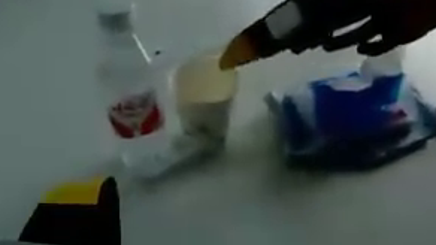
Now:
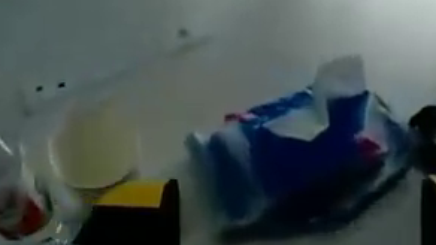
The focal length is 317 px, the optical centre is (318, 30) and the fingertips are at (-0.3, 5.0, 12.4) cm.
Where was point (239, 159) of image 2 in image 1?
[304, 113]
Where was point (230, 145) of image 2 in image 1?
[298, 104]
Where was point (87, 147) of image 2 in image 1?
[197, 83]
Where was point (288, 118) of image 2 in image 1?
[343, 82]
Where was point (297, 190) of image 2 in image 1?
[345, 137]
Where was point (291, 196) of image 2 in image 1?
[340, 139]
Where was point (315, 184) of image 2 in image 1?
[359, 134]
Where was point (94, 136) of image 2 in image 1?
[206, 76]
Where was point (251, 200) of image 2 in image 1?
[310, 139]
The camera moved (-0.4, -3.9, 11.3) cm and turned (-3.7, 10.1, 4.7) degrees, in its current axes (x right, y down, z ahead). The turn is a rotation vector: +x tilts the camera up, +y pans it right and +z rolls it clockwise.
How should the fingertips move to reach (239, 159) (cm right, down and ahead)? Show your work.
In image 1: (304, 113)
Lens distortion: too large to triangulate
Depth ≈ 25.5 cm
Right of the camera ≈ -6.9 cm
Down from the camera ≈ 11.2 cm
Offset = (right, down, depth) - fingertips = (-6.9, 11.2, 25.5) - (-0.3, 5.0, 12.4) = (-6.6, 6.2, 13.1) cm
Between the fingers? no
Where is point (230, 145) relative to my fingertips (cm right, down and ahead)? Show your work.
In image 1: (298, 104)
Lens distortion: too large to triangulate
Depth ≈ 26.3 cm
Right of the camera ≈ -7.9 cm
Down from the camera ≈ 10.3 cm
Offset = (right, down, depth) - fingertips = (-7.9, 10.3, 26.3) - (-0.3, 5.0, 12.4) = (-7.6, 5.3, 13.9) cm
Between the fingers? no
